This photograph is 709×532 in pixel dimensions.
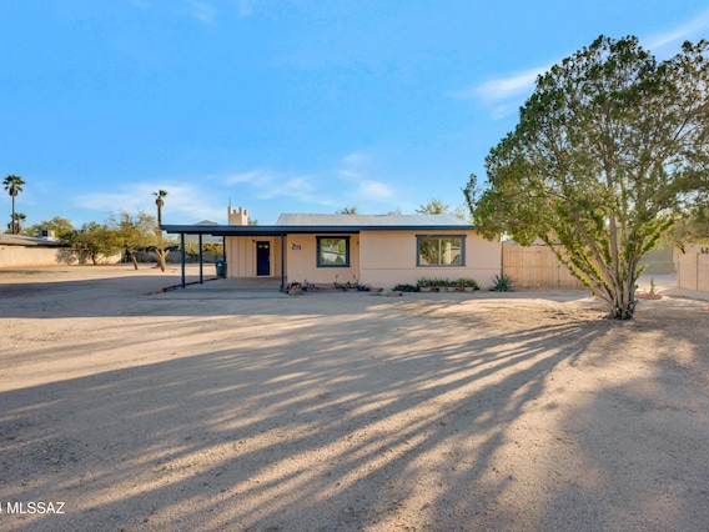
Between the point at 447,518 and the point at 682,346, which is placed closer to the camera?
the point at 447,518

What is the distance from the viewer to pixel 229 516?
7.06 ft

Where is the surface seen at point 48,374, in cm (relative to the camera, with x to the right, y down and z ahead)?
(-379, 134, 484)

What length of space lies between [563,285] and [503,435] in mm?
16528

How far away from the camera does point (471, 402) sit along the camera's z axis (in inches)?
152

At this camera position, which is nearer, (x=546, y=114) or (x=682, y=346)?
(x=682, y=346)

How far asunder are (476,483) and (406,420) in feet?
3.34

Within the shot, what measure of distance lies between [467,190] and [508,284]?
7.54m

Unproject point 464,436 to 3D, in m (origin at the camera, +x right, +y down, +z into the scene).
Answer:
(0.89, 1.37, 3.13)

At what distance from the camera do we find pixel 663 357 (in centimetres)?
560

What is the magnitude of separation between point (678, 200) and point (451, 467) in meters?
8.30

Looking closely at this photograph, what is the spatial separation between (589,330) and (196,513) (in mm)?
7800

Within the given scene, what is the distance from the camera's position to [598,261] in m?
8.85

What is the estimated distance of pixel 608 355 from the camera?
5.75m

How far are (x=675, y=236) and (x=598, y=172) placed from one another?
12005 millimetres

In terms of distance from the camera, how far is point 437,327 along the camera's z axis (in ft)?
25.8

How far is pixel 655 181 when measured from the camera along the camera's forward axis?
769 centimetres

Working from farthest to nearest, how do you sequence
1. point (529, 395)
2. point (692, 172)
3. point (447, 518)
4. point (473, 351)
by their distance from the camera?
point (692, 172)
point (473, 351)
point (529, 395)
point (447, 518)

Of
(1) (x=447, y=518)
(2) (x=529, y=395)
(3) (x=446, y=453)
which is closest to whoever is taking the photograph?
(1) (x=447, y=518)

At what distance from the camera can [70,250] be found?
41.9m

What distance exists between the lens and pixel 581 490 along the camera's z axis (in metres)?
2.39

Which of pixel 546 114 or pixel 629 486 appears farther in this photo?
pixel 546 114

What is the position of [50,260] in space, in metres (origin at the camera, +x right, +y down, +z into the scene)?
(-31.22, -0.57, 40.21)
